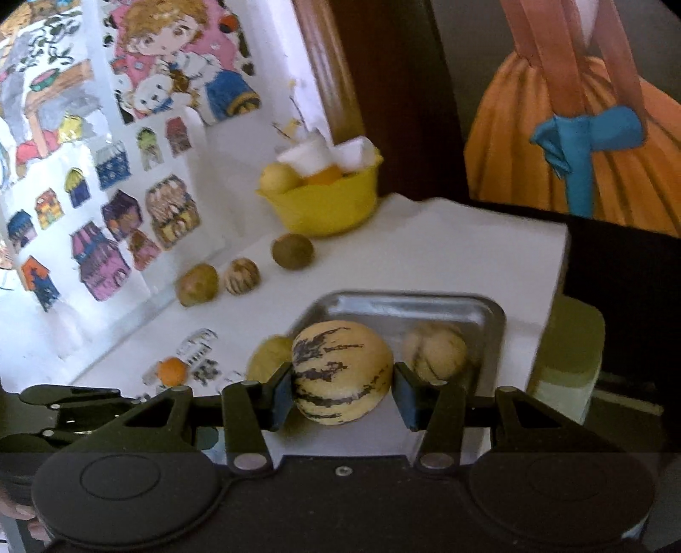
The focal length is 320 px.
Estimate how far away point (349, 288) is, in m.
0.374
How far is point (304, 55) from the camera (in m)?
0.465
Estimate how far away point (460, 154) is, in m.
0.629
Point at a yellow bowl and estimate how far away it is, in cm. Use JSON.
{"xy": [324, 210], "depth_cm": 44.5}
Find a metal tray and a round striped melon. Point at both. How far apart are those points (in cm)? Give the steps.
Metal tray: at (391, 314), depth: about 31.0 cm
Round striped melon: at (341, 360), depth: about 12.1 cm
Offset in the image plane: about 4.8 cm
Depth offset = 31.0 - 12.1 = 18.9 cm
Straight-line distance = sqrt(offset in the image plane^2 + depth offset^2) = sqrt(4.8^2 + 18.9^2) = 19.5 cm
